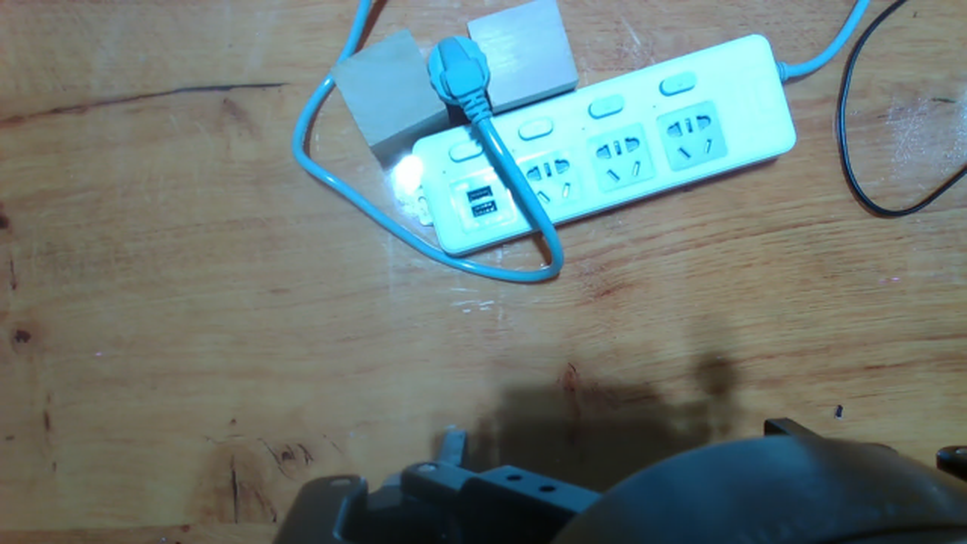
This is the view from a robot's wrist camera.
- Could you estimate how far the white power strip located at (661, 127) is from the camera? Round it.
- 15 in
